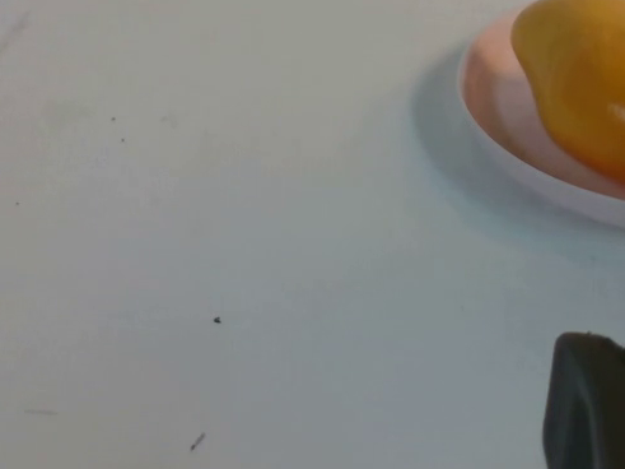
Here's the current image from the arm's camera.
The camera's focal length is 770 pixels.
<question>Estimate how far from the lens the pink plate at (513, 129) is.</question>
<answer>0.366 metres</answer>
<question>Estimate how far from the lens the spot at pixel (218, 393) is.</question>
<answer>0.275 metres</answer>
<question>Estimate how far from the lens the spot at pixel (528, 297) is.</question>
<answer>0.290 metres</answer>
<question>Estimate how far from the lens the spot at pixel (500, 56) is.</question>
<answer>0.407 metres</answer>
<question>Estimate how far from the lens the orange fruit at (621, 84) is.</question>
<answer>0.292 metres</answer>
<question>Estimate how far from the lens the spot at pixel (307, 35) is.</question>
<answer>0.464 metres</answer>
